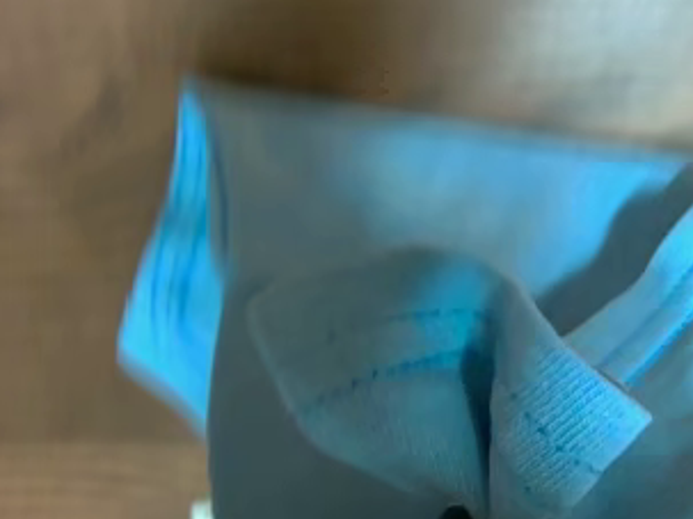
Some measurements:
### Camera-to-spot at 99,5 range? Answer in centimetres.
22.6 cm

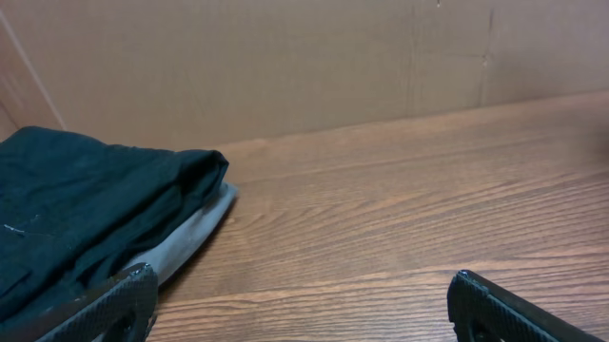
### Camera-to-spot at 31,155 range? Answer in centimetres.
35.3 cm

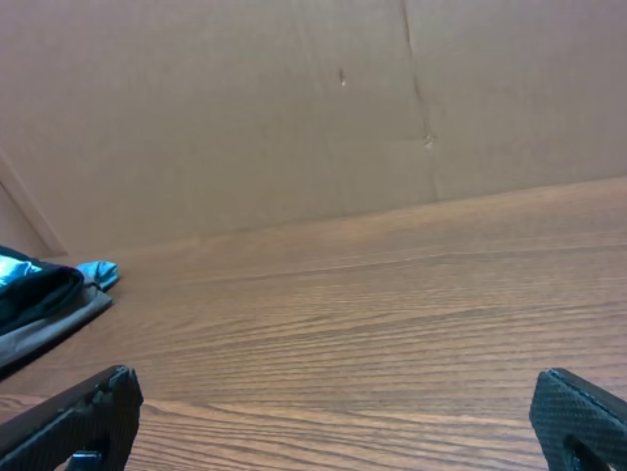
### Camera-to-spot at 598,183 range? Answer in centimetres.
52.1 cm

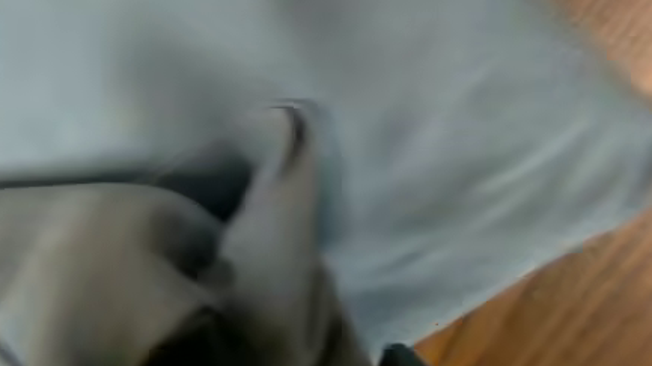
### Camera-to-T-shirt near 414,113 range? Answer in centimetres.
12.5 cm

